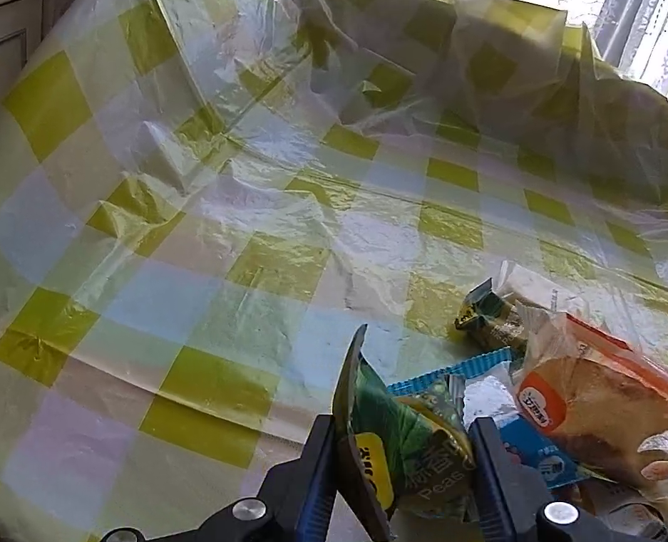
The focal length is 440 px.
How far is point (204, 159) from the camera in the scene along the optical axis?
35.0cm

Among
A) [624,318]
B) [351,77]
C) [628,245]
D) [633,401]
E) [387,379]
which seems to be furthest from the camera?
[351,77]

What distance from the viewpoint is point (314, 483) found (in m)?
0.082

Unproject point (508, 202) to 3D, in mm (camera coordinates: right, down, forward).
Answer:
(177, -73, 422)

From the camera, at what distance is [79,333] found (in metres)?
0.213

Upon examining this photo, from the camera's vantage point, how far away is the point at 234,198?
33.4 centimetres

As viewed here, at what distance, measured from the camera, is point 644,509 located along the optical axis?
0.135m

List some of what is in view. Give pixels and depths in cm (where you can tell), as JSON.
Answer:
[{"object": "green pea packet", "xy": [410, 450], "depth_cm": 9.6}, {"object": "blue packet", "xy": [541, 457]}, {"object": "wrapped bread", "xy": [609, 414], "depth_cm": 15.1}, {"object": "small green packet", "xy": [487, 315], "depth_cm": 26.0}]

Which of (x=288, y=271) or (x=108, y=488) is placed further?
(x=288, y=271)

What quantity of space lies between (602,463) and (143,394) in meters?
0.216

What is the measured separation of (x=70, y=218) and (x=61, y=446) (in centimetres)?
15.6

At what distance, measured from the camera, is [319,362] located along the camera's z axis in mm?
230

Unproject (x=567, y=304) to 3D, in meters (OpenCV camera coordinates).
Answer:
(0.163, 0.021, 0.278)

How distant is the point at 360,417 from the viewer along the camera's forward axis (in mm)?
100

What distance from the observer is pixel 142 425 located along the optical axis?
184 millimetres

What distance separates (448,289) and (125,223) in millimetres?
229

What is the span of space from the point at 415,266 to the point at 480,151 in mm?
274

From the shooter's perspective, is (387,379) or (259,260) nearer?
(387,379)
